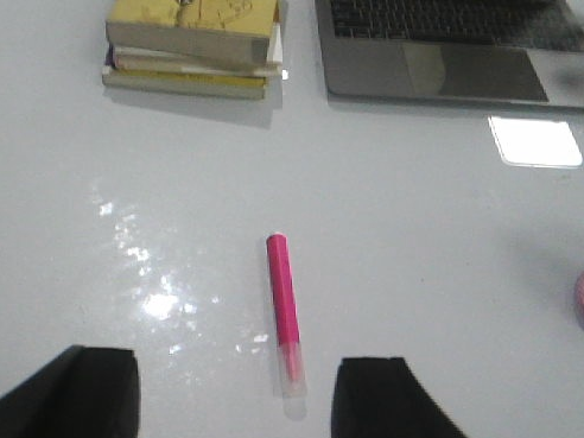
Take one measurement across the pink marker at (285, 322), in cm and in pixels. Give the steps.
Actual size ≈ 12.3 cm
Edges: (274, 234), (295, 396)
Apparent size = √((295 - 274)² + (396 - 234)²) = 163 px
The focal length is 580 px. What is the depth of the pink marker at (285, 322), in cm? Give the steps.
Depth = focal length · actual size / apparent size = 580 · 12.3 / 163 = 43.8 cm
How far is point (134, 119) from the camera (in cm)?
52.7
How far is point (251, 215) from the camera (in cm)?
47.4
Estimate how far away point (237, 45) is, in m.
0.513
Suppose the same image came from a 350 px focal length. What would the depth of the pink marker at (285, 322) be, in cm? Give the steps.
Depth = focal length · actual size / apparent size = 350 · 12.3 / 163 = 26.4 cm
